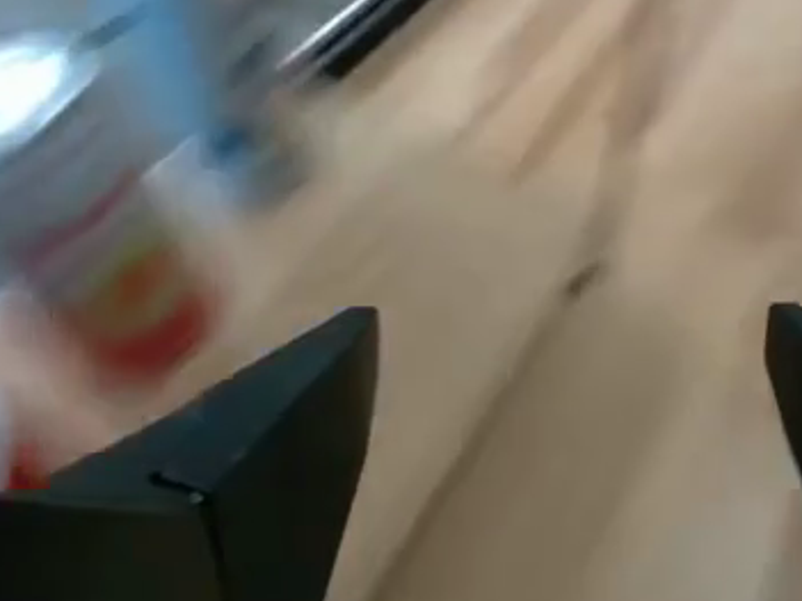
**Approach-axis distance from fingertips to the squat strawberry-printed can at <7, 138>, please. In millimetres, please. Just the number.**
89

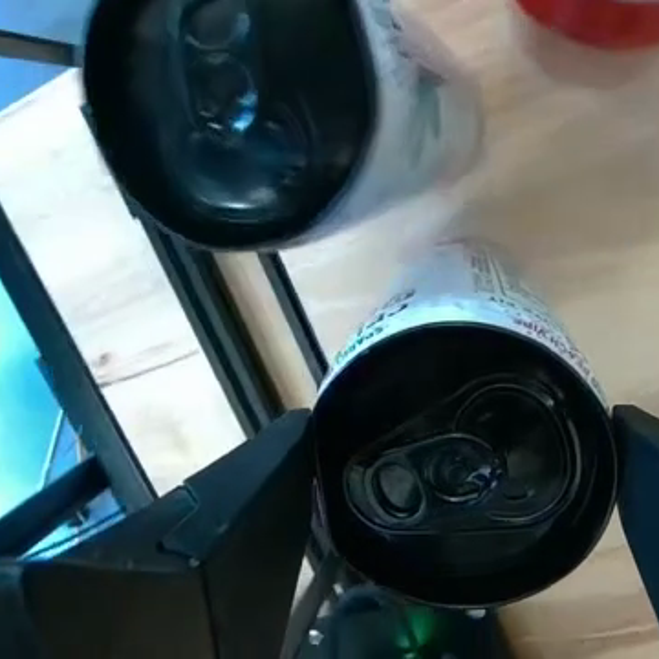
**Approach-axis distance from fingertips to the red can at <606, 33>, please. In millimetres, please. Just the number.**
42

